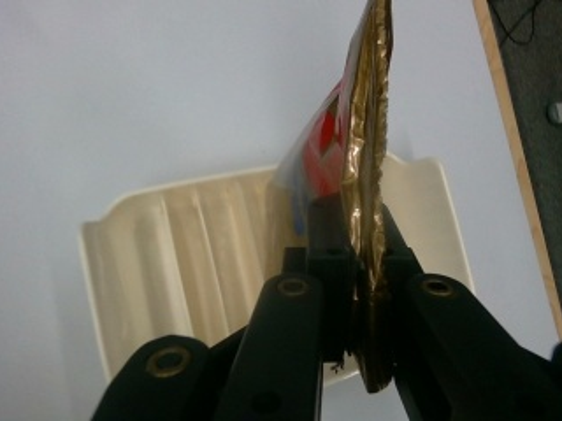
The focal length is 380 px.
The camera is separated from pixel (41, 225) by 286 millimeters.
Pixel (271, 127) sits 335 millimeters from the camera.
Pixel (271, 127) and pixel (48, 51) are 179 millimeters apart.
